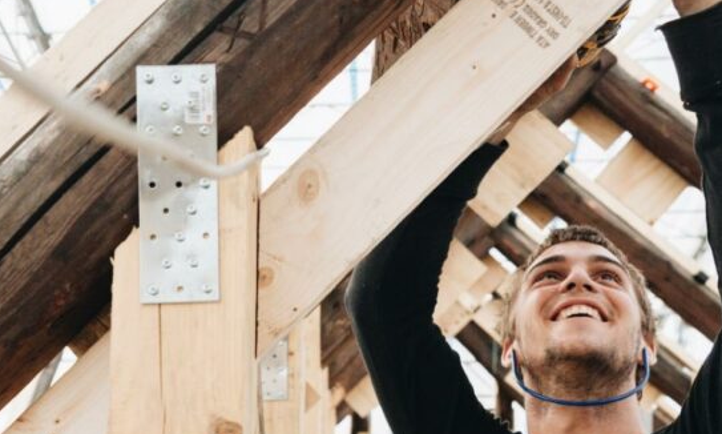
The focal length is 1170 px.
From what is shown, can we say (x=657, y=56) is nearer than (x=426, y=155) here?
No

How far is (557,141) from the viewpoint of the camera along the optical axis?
4657 millimetres

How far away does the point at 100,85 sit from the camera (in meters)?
1.62

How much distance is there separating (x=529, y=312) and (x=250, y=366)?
78 cm

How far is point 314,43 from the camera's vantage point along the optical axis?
167 centimetres

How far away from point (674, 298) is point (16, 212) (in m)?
4.61

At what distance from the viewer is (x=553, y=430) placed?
1997 mm

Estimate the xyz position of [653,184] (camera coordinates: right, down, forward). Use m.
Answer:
(1.27, -0.14, 5.13)

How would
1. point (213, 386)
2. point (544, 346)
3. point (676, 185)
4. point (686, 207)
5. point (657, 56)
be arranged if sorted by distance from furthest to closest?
point (686, 207) → point (657, 56) → point (676, 185) → point (544, 346) → point (213, 386)

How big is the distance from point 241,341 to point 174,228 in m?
0.18

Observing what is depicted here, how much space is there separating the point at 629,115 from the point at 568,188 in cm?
107

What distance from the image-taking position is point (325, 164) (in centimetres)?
159

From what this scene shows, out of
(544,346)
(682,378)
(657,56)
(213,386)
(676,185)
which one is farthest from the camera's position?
(657,56)

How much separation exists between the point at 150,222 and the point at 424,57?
44cm

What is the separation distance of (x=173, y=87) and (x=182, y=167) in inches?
5.6

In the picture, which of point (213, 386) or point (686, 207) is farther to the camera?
point (686, 207)

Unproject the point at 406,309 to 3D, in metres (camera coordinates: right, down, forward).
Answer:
(0.08, 0.17, 2.19)

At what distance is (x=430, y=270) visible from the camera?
2.20m

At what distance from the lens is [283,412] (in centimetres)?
361

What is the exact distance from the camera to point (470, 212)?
653 cm

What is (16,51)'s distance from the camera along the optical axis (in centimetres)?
1095

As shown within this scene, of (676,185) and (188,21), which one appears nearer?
(188,21)

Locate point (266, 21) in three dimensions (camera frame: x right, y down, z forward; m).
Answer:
(-0.13, -0.27, 1.65)
